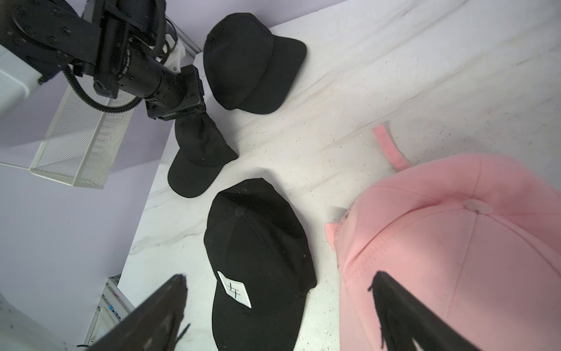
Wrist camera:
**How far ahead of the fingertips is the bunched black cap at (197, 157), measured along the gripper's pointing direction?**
Estimated 326 mm.

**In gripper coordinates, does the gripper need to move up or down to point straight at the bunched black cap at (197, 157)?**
Move down.

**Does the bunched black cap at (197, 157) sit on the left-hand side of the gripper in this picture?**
Yes

